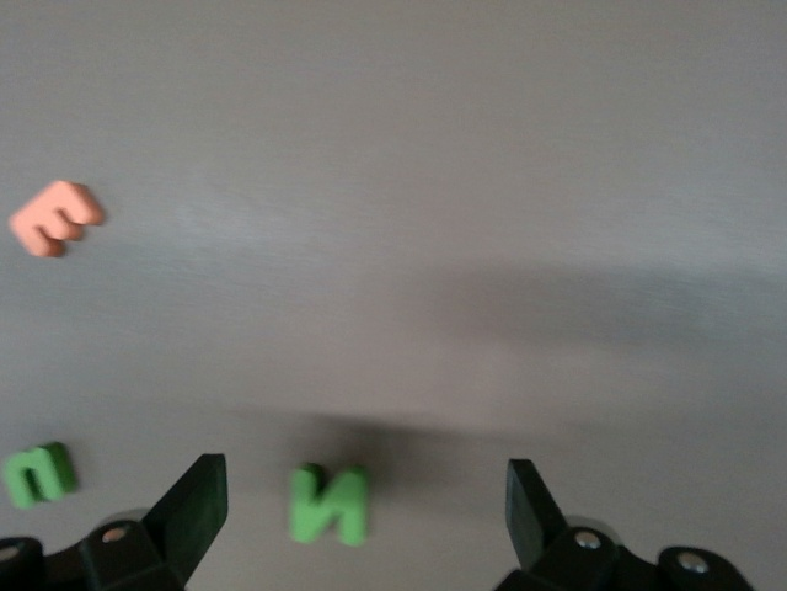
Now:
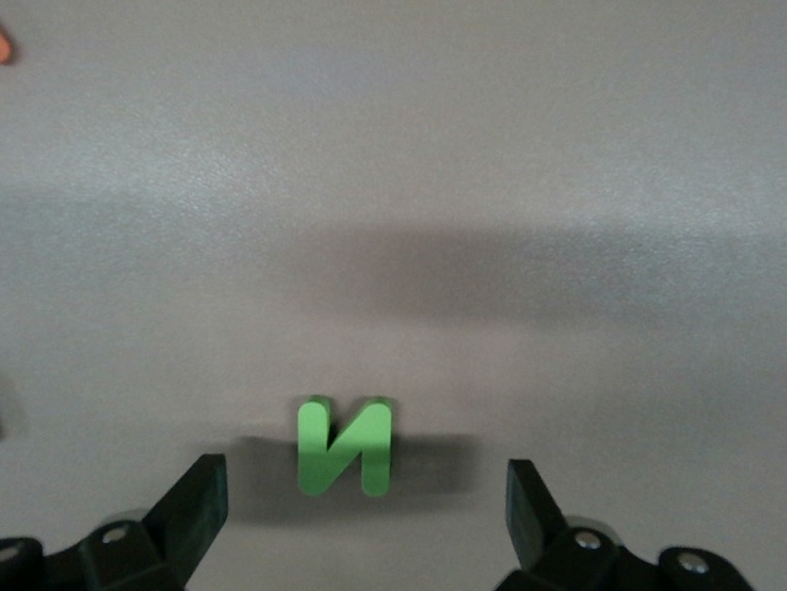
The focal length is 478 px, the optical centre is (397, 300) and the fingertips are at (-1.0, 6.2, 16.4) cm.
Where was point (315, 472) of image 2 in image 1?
[306, 524]
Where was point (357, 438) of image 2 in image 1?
[341, 500]
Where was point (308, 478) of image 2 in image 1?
[300, 529]
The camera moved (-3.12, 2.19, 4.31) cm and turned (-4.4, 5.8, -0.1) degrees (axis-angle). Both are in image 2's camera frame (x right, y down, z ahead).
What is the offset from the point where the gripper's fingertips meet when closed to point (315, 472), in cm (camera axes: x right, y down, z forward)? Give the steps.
Same point in image 1: (306, 524)
Lens distortion: small
Without the rotation = (306, 524) rotated by (4.4, -5.8, 0.1) degrees = (258, 485)
Parallax in x = 258 − 315 = -57 px
Pixels from centre = 258 − 397 = -139 px
Depth = (focal length × move right − pixels from centre × move ahead) / parallax = (478 × (-3.12) − (-139) × 4.31) / (-57) = (-1491.36 − (-599.09)) / (-57) = -892.27 / (-57) = 15.7 cm
Right of the camera = (x − centre x) × depth / focal length = (315 − 397) × 15.7 / 478 = -2.7 cm
Down from the camera = (y − centre y) × depth / focal length = (472 − 300) × 15.7 / 478 = 5.6 cm
From the fingertips = (right, down, depth) − fingertips = (-2.7, 5.6, 15.7) − (-1.0, 6.2, 16.4) = (-1.7, -0.6, -0.7) cm
Between the fingers? yes
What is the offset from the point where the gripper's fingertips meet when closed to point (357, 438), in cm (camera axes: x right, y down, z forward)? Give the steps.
Same point in image 1: (341, 500)
Lens distortion: small
Without the rotation = (341, 500) rotated by (4.4, -5.8, 0.1) degrees = (293, 461)
Parallax in x = 293 − 357 = -64 px
Pixels from centre = 293 − 397 = -104 px
Depth = (focal length × move right − pixels from centre × move ahead) / parallax = (478 × (-3.12) − (-104) × 4.31) / (-64) = (-1491.36 − (-448.24)) / (-64) = -1043.12 / (-64) = 16.3 cm
Right of the camera = (x − centre x) × depth / focal length = (357 − 397) × 16.3 / 478 = -1.4 cm
Down from the camera = (y − centre y) × depth / focal length = (438 − 300) × 16.3 / 478 = 4.7 cm
From the fingertips = (right, down, depth) − fingertips = (-1.4, 4.7, 16.3) − (-1.0, 6.2, 16.4) = (-0.4, -1.5, -0.1) cm
Between the fingers? maybe
